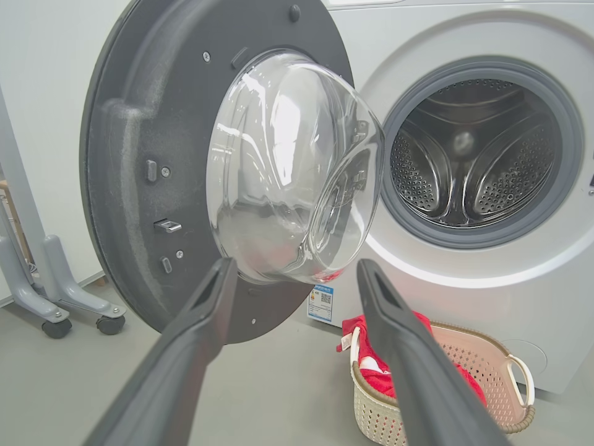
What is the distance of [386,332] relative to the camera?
0.076 meters

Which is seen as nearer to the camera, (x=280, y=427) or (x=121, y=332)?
(x=280, y=427)

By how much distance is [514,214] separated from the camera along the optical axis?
0.548m

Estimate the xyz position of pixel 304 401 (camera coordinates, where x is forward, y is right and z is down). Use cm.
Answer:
(59.4, 1.5, 36.6)

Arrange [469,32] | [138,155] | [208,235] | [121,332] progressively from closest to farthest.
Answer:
[138,155] → [208,235] → [469,32] → [121,332]

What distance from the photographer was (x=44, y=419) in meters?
0.537

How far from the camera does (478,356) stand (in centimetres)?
58.8

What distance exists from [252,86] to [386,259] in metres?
0.474

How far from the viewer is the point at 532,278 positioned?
0.532 meters

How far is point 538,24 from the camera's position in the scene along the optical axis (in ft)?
1.431

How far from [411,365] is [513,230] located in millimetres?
600

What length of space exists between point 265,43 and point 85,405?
713 mm

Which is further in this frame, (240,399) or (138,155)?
(240,399)

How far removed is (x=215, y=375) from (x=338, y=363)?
0.281 meters

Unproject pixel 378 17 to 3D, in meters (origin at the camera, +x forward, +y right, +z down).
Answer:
(0.521, 0.140, -0.350)

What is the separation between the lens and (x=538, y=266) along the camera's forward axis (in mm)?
536

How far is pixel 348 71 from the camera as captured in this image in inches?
18.93

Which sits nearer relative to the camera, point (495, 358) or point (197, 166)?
point (197, 166)

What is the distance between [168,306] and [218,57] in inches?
8.82

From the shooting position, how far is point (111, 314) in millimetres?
776

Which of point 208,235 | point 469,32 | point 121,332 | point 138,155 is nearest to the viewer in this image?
point 138,155

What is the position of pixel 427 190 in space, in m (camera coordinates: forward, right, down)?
(0.938, 0.409, -0.099)

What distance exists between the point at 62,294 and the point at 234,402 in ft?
2.007
